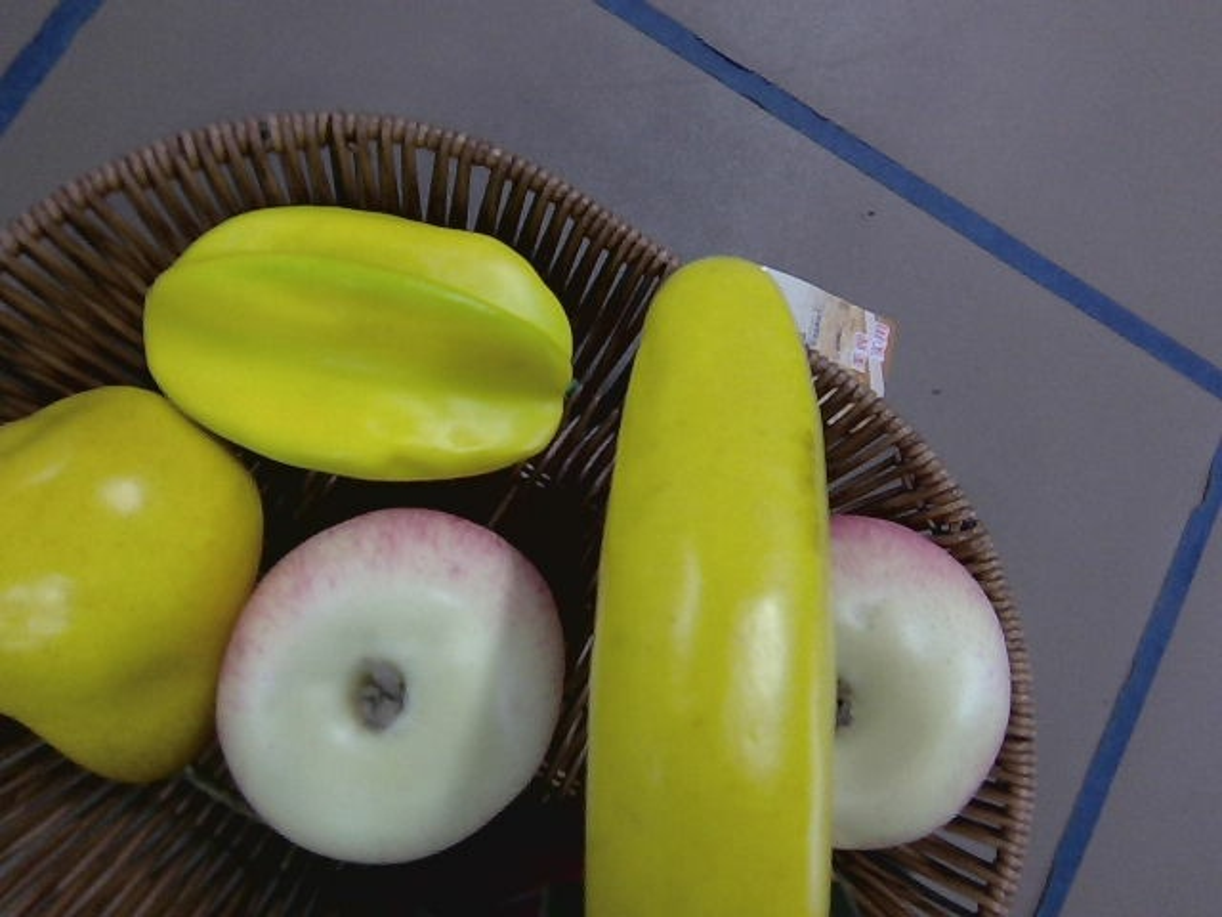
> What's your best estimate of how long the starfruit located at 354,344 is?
10.3 cm
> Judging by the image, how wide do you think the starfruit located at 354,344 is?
6.5 cm
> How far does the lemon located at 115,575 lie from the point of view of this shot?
18.2 cm
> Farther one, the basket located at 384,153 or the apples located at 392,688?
the basket
